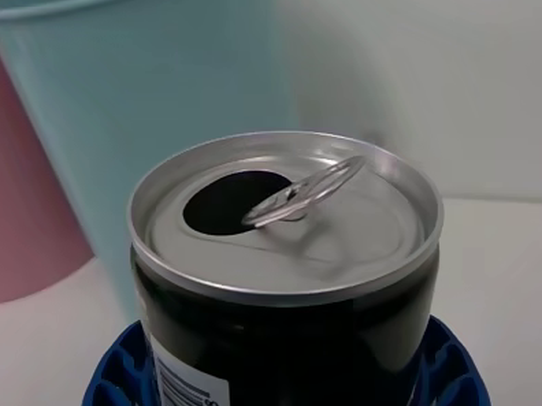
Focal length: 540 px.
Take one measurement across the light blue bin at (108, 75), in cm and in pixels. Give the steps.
Real size ≈ 13.7 cm
Edges: (51, 160), (279, 45)
Size in the image = √((279 - 51)² + (160 - 45)²) = 255 px
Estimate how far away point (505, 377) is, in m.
0.28
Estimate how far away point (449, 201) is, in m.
0.42
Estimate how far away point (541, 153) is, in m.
0.39
